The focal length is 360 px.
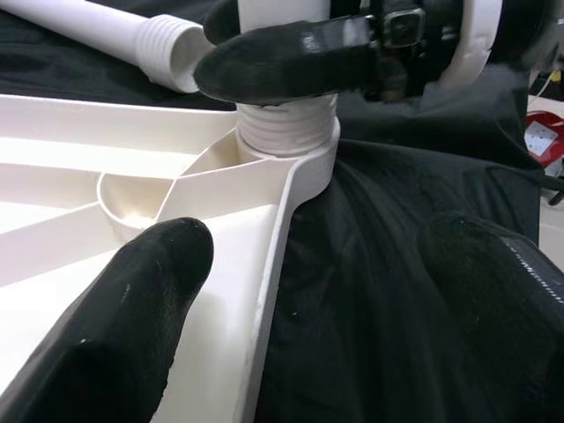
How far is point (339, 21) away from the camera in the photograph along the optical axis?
0.12 meters

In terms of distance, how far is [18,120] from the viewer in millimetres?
208

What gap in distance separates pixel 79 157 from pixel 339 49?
0.16m

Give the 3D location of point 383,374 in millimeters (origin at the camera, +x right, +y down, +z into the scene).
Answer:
(35, 57, 125)

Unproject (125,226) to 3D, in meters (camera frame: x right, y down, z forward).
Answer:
(-0.068, 0.006, 0.151)

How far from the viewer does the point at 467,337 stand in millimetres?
78

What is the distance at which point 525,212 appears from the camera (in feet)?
0.60

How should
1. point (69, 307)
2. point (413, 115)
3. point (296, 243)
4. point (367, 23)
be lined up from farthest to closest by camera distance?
point (413, 115)
point (296, 243)
point (367, 23)
point (69, 307)

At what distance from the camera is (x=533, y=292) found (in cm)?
6.2

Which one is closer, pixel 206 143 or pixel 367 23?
pixel 367 23

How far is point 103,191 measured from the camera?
0.517 feet

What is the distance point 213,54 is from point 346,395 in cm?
12.9

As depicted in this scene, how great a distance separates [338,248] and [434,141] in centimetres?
10.3

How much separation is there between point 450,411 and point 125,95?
0.27 meters

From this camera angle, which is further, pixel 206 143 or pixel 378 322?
pixel 206 143

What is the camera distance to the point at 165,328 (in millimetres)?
69

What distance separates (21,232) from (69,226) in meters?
0.02

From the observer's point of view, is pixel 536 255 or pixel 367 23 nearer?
pixel 536 255

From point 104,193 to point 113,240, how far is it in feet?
0.07

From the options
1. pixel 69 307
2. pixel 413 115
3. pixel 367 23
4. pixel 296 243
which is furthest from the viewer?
pixel 413 115

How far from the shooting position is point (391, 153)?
206 millimetres

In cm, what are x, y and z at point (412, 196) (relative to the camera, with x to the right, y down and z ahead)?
(6.5, -0.8, 18.3)

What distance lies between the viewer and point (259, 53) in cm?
12.1
